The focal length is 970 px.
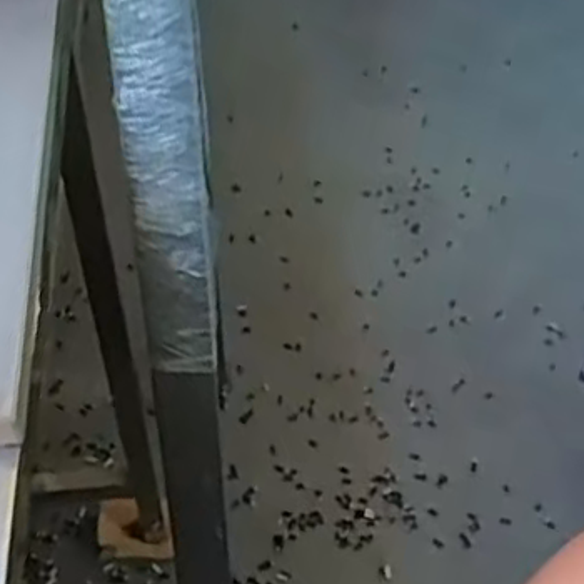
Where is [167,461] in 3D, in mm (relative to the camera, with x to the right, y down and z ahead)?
(-100, 138, 784)

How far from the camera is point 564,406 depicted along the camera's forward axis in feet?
4.124

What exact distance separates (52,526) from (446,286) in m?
0.651

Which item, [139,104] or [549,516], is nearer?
[139,104]

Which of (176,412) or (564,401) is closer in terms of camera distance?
(176,412)

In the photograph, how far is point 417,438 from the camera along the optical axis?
1230 millimetres

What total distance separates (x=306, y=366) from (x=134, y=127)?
0.765 metres

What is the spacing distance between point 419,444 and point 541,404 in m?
0.179

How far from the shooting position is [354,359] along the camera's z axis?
4.383 feet

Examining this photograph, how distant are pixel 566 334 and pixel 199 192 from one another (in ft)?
3.008

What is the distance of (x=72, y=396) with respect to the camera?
1.304 m

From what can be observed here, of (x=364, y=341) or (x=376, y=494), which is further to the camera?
(x=364, y=341)

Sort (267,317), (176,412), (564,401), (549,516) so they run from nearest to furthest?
(176,412), (549,516), (564,401), (267,317)

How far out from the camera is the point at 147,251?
661mm

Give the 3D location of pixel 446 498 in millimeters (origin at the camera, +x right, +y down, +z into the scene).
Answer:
(190, 254, 1175)

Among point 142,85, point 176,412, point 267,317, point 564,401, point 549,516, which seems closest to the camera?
point 142,85

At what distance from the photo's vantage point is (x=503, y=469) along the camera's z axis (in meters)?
1.191

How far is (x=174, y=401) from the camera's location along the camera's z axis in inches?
30.29

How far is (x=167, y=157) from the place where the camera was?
61.8 centimetres

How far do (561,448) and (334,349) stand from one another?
345mm

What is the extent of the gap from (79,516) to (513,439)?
53.8 centimetres

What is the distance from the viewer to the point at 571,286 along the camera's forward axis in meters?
1.424

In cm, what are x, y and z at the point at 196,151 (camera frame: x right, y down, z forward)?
(-5.9, -8.7, 61.6)
